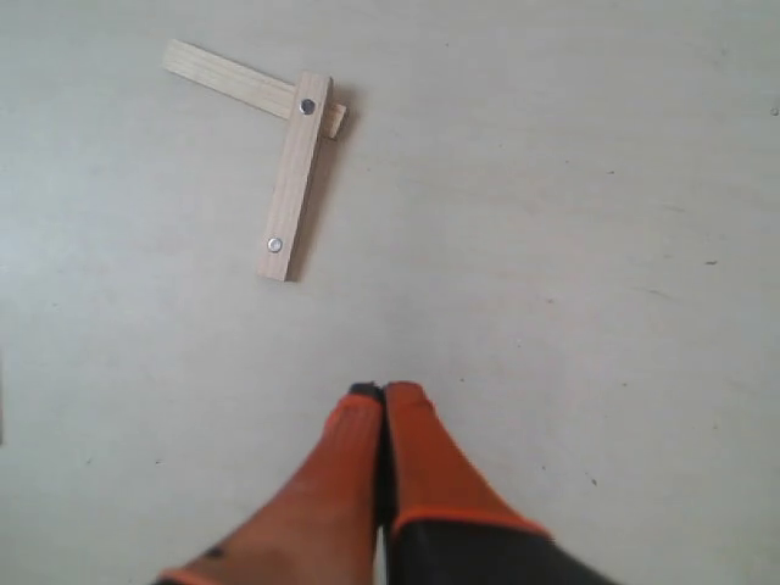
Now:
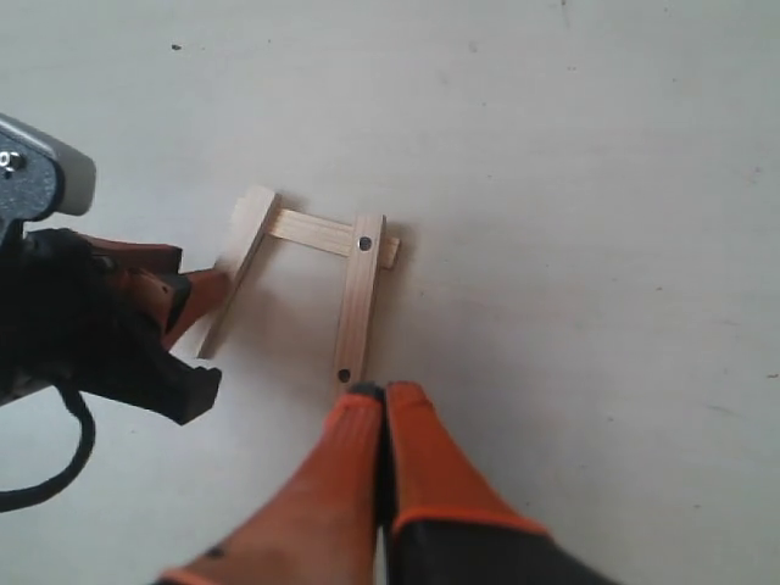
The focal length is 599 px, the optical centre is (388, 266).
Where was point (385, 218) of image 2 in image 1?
[332, 81]
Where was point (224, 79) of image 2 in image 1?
out of view
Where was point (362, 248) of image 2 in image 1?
[304, 111]
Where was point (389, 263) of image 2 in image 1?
[333, 132]
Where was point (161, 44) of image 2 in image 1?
out of view
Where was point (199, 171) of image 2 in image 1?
[122, 5]
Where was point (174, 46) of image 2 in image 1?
out of view
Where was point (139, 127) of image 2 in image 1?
out of view
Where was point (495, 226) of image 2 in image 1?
[450, 100]
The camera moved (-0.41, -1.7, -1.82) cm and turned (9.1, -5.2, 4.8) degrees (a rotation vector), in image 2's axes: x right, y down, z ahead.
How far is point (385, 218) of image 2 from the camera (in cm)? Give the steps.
Match in image 1: (332, 81)
Lens distortion: small
Corrected for the turn = (332, 81) rotated by (-9.1, 5.2, -4.8) degrees = (377, 185)
Disparity in y = 185 - 218 = -33 px
Pixels from centre = 185 - 266 = -81 px
Depth = (focal length * move down - pixels from centre * move ahead) / disparity = (599 * (-1.7) - (-81) * (-1.82)) / (-33) = (-1018.3 - 147.42) / (-33) = -1165.72 / (-33) = 35.3 cm
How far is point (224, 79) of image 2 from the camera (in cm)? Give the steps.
Match in image 1: out of view, so can't triangulate
Estimated depth ~ 41.6 cm
